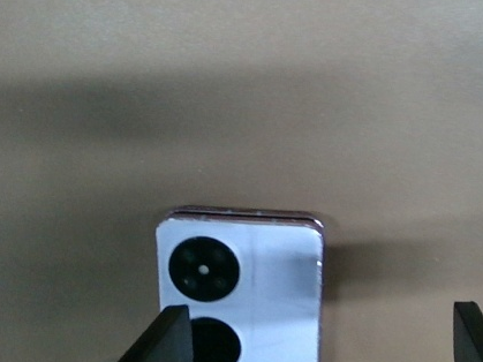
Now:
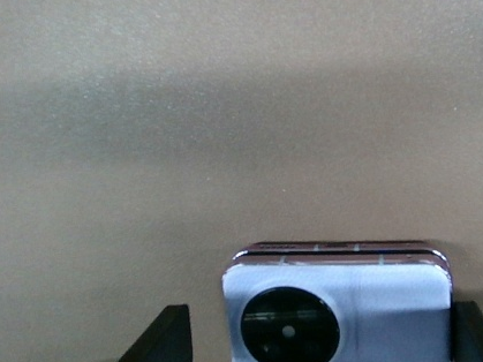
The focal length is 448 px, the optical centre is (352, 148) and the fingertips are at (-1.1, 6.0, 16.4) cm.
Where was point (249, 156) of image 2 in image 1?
[186, 138]
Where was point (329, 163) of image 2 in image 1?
[247, 147]
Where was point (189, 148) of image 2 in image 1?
[138, 131]
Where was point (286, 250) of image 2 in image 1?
[205, 211]
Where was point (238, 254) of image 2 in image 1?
[169, 212]
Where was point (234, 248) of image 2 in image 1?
[166, 208]
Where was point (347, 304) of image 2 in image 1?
[247, 252]
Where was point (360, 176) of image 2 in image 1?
[269, 159]
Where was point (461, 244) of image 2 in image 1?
[334, 215]
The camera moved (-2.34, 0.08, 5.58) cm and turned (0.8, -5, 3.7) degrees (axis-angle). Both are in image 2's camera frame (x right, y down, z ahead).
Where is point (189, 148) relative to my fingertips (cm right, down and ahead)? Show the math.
Match in image 1: (138, 131)
Lens distortion: small
With the camera's turn undone = (138, 131) rotated by (-0.8, 5, -3.7) degrees = (184, 150)
Disparity in x = 184 - 189 = -5 px, too small to triangulate
Estimated depth ~ 15.0 cm
Right of the camera = (x - centre x) * depth / focal length = (189 - 352) * 15.0 / 448 = -5.5 cm
Down from the camera = (y - centre y) * depth / focal length = (148 - 148) * 15.0 / 448 = 0.0 cm
From the fingertips = (right, down, depth) - fingertips = (-5.5, 0.0, 15.0) - (-1.1, 6.0, 16.4) = (-4.4, -6.0, -1.4) cm
Between the fingers? no
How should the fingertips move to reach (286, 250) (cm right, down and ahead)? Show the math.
Match in image 1: (205, 211)
Lens distortion: small
With the camera's turn undone = (205, 211) rotated by (-0.8, 5, -3.7) degrees = (251, 224)
Disparity in x = 251 - 286 = -35 px
Pixels from centre = 251 - 352 = -101 px
Depth = (focal length * move right - pixels from centre * move ahead) / disparity = (448 * (-2.34) - (-101) * 5.58) / (-35) = (-1048.32 - (-563.58)) / (-35) = -484.74 / (-35) = 13.8 cm
Right of the camera = (x - centre x) * depth / focal length = (286 - 352) * 13.8 / 448 = -2.0 cm
Down from the camera = (y - centre y) * depth / focal length = (250 - 148) * 13.8 / 448 = 3.1 cm
From the fingertips = (right, down, depth) - fingertips = (-2.0, 3.1, 13.8) - (-1.1, 6.0, 16.4) = (-0.9, -2.9, -2.6) cm
Between the fingers? no
